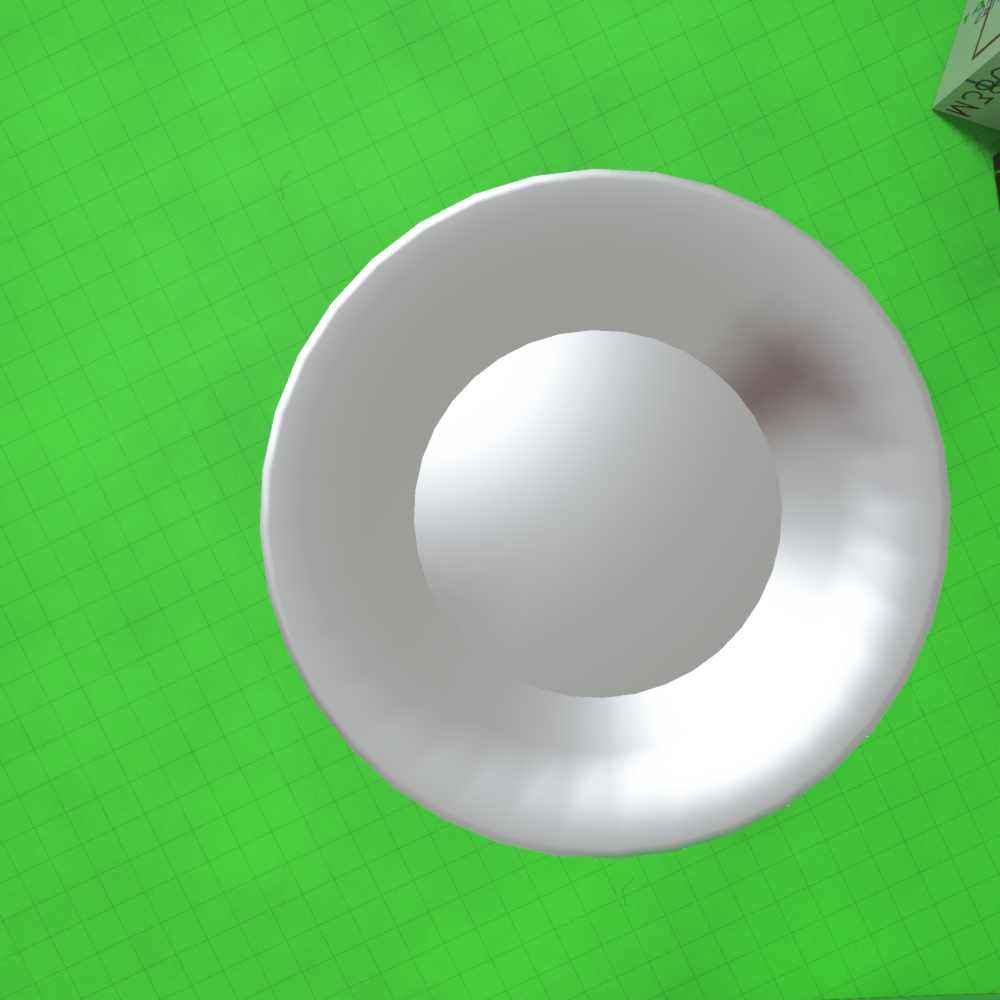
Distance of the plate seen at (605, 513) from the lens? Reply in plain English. 10.5 inches or so.
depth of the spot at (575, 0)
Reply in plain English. I'd say 10.5 inches.
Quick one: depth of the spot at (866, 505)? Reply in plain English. 10.2 inches from the camera.
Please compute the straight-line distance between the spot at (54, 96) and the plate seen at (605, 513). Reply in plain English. It comes to 8.9 inches.
